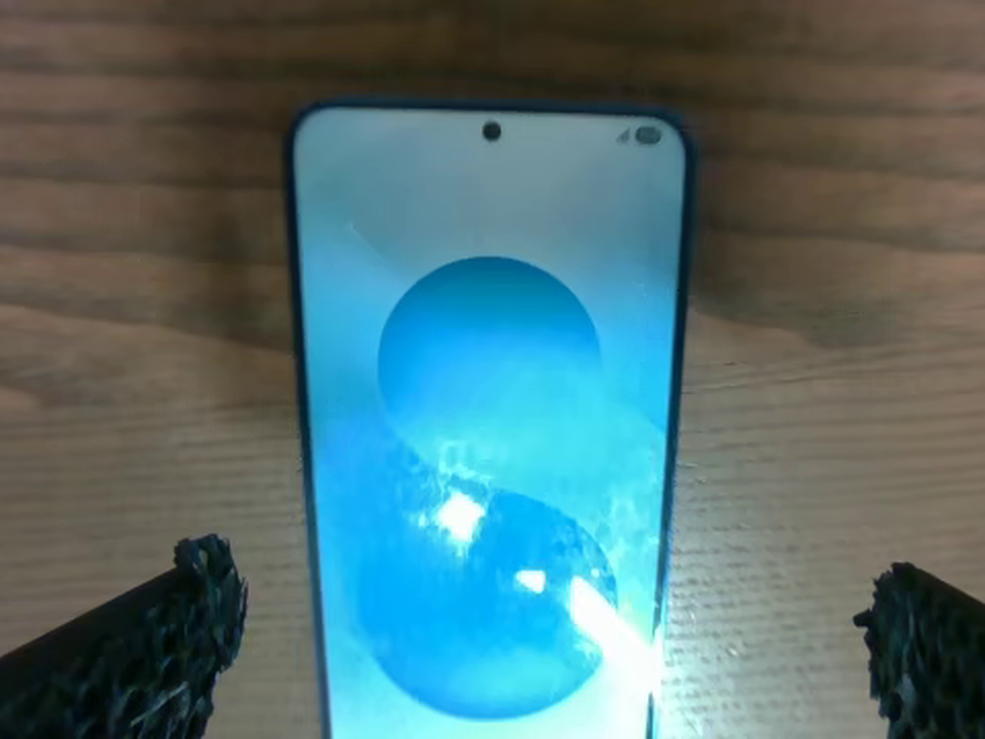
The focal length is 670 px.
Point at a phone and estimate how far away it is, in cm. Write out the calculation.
Position in the image: (493, 218)
Edges: (302, 419), (676, 419)
Size in pixels = 676 - 302 = 374 px
Physical size ≈ 7.4 cm
Depth = focal length * physical size / size in pixels = 670 * 7.4 / 374 = 13.3 cm
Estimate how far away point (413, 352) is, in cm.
12.8
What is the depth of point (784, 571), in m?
0.153
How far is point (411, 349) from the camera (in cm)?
12.8
